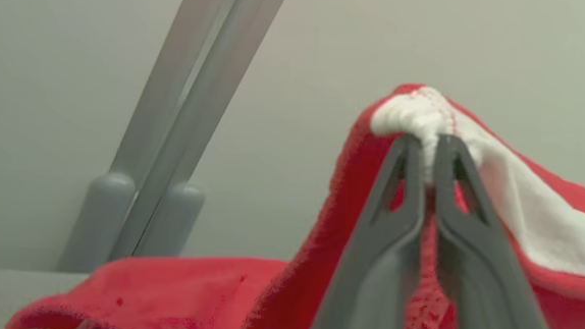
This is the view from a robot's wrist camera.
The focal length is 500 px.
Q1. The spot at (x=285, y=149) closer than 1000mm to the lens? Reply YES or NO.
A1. YES

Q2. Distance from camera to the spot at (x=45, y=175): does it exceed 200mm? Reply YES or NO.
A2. YES

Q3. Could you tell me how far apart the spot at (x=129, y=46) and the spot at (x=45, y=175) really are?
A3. roughly 153mm

